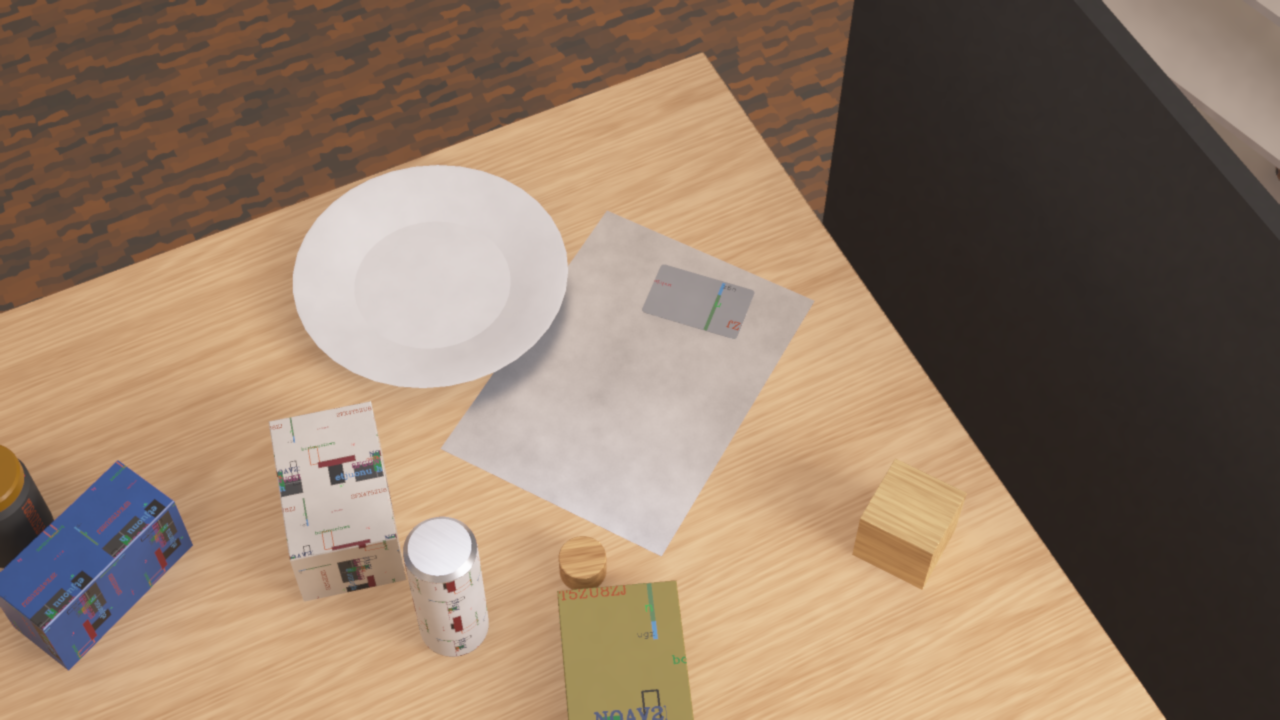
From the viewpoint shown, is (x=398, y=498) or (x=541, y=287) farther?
(x=541, y=287)

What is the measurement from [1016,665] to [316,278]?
0.67 metres

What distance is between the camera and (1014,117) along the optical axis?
1607 millimetres

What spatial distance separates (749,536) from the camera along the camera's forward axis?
1464 mm

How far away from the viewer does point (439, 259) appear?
160.7 cm

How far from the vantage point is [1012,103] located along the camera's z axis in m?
1.60

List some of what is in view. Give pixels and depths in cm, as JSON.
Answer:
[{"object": "block", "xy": [908, 523], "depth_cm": 140.2}, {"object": "can", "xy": [446, 585], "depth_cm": 130.1}]

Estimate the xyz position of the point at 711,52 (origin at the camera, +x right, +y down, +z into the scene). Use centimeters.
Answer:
(9.9, -42.7, 255.8)

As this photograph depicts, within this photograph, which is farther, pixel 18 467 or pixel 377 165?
pixel 377 165

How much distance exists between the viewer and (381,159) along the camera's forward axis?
245.1cm

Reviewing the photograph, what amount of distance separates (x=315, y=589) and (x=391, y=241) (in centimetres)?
34.6

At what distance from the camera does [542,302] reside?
1.57 m

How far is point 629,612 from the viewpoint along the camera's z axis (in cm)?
138.6

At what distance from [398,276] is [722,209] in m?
0.29

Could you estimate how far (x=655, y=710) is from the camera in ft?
4.41

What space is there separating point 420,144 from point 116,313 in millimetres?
933

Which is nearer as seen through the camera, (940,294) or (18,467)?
(18,467)

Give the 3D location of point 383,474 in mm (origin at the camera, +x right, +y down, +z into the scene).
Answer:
(-197, 88, 1412)
